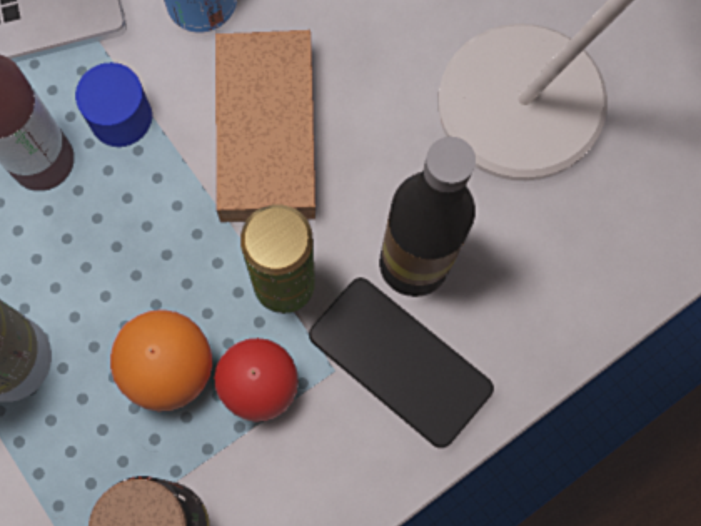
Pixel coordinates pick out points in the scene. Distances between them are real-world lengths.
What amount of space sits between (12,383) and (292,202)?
0.27 meters

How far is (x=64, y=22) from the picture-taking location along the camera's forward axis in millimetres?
828

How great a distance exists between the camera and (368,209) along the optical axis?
2.630 ft

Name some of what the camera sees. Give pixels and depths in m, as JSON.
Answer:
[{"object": "box", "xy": [264, 124], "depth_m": 0.780}]

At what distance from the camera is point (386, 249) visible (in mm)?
717

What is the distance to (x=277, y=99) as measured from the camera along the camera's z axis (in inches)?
30.98

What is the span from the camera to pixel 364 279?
0.77 m

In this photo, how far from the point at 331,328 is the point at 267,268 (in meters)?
0.14

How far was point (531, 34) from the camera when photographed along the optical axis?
831 mm

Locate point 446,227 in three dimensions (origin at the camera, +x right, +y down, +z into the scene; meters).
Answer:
(0.065, -0.023, 0.629)

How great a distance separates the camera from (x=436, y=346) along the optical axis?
0.76 m

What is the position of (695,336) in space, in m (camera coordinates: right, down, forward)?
(0.622, 0.136, 1.706)

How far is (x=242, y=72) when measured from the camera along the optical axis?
0.79 meters
